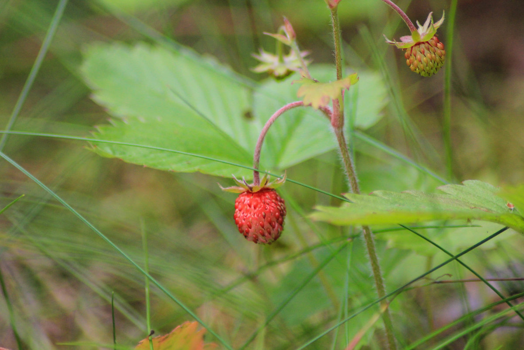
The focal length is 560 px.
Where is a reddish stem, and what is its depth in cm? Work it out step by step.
Pixel: (263, 135)
Edges: (253, 183), (297, 100)
Apparent span = √((297 - 253)² + (183 - 100)²) = 94 px
Real span ≈ 1.9 cm
Distance = focal length · real span / apparent span = 560 · 1.9 / 94 = 11.3 cm
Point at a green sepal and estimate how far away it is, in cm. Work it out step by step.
Pixel: (252, 186)
Edges: (220, 188), (285, 181)
Apparent span = √((285 - 220)² + (188 - 181)²) = 65 px
Real span ≈ 1.3 cm
Distance = focal length · real span / apparent span = 560 · 1.3 / 65 = 11.2 cm
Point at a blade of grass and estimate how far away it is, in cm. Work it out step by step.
Pixel: (396, 154)
Edges: (353, 131), (448, 182)
Apparent span = √((448 - 353)² + (182 - 131)²) = 108 px
Real span ≈ 2.8 cm
Distance = focal length · real span / apparent span = 560 · 2.8 / 108 = 14.5 cm
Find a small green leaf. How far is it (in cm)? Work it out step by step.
Pixel: (324, 90)
Edges: (298, 96), (358, 81)
Apparent span = √((358 - 298)² + (96 - 81)²) = 62 px
Real span ≈ 1.1 cm
Distance = focal length · real span / apparent span = 560 · 1.1 / 62 = 9.9 cm
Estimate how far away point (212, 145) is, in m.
0.14
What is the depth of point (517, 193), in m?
0.09
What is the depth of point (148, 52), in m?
0.20
